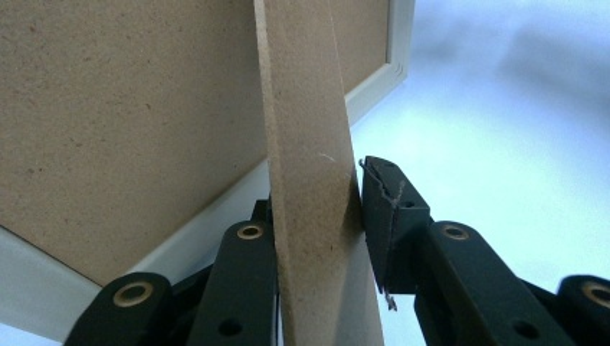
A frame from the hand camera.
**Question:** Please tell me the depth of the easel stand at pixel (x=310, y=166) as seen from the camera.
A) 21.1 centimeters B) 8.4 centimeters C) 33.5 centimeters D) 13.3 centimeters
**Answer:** B

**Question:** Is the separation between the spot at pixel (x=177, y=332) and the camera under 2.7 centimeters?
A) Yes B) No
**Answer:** B

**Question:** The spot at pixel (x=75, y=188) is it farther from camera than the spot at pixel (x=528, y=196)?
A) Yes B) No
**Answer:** B

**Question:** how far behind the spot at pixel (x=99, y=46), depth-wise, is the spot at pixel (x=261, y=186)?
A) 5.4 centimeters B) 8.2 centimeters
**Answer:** B

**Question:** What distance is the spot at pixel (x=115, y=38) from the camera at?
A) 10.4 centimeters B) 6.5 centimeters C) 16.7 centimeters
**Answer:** A

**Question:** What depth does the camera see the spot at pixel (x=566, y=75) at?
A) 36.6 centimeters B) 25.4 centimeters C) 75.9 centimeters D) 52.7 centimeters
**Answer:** B

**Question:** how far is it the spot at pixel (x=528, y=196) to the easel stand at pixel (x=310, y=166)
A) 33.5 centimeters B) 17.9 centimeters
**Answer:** B

